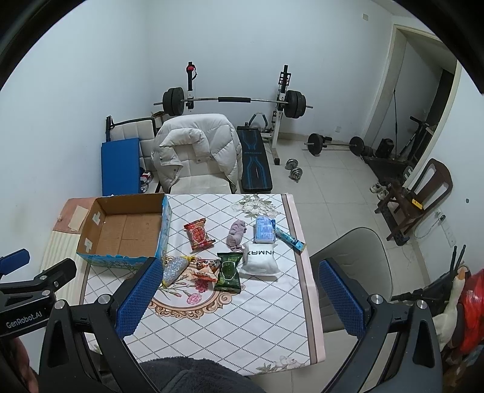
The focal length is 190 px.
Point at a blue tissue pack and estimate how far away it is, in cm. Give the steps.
Location: (264, 230)
Opposite edges: (253, 229), (275, 230)
Size in the image = √((275 − 253)² + (230 − 229)²) = 22 px
Actual size ≈ 7.5 cm
Distance = focal length × actual size / size in the image = 190 × 7.5 / 22 = 64.8 cm
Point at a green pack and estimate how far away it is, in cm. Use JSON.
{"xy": [229, 271], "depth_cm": 54.7}
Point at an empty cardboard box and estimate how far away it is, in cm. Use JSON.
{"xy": [124, 230], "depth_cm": 63.8}
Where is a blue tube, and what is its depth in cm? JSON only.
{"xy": [289, 239], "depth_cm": 64.5}
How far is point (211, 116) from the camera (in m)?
1.053
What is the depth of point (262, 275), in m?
0.552
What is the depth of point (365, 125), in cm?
223.2
